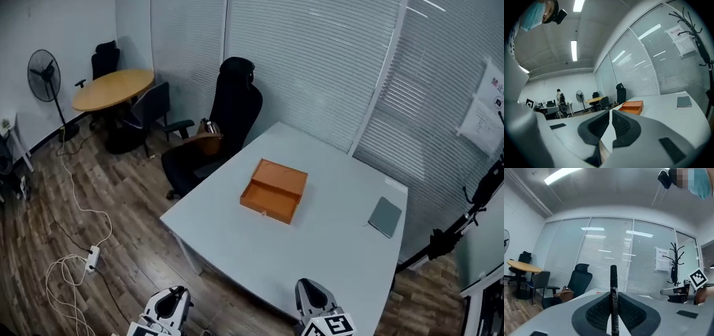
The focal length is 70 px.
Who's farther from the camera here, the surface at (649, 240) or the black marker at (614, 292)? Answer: I'd go with the surface at (649, 240).
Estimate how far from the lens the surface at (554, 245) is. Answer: The camera is 5.7 ft from the surface at (554, 245).
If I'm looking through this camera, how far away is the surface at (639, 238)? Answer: 4.6 ft, roughly.
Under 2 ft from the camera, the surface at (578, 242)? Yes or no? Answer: No
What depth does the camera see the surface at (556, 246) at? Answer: That's 5.5 ft.
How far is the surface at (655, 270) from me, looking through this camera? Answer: Depth: 3.7 ft.
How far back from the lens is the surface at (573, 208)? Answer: 7.0 ft, roughly.
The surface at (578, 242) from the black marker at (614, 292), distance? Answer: Approximately 5.5 ft.
